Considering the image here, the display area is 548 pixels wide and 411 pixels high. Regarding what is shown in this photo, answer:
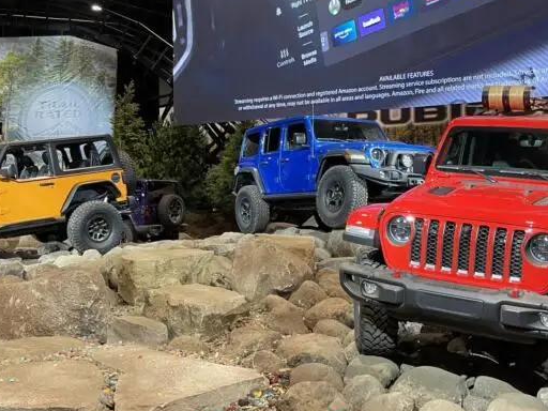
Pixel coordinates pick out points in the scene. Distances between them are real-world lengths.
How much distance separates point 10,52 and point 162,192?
6346 mm

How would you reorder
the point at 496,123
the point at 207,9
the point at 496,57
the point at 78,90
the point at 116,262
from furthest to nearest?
the point at 78,90 → the point at 207,9 → the point at 496,57 → the point at 116,262 → the point at 496,123

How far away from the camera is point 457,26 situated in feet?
25.5

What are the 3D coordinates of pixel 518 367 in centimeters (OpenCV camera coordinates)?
(157, 103, 416)

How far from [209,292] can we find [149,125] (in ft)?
43.5

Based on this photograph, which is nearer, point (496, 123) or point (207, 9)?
point (496, 123)

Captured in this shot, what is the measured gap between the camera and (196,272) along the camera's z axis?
6.00 meters

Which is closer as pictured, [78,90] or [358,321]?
[358,321]

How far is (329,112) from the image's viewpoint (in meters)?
9.08

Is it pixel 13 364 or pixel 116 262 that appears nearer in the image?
pixel 13 364

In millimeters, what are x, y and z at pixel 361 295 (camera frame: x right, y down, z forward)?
(509, 524, 3761)

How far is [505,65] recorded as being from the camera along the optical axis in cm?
748

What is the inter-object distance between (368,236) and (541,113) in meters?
1.82

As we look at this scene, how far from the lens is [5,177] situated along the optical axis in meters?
7.77

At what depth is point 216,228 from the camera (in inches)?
480

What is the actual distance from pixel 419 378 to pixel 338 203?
144 inches

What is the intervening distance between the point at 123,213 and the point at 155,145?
5.41m

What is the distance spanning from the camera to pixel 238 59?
9.84m

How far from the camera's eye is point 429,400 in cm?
349

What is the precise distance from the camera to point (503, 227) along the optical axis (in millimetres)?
3446

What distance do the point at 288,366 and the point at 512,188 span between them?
176cm

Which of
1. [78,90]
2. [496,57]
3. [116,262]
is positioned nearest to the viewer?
[116,262]

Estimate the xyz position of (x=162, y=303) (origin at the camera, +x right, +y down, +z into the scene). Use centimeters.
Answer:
(-88, 77, 510)
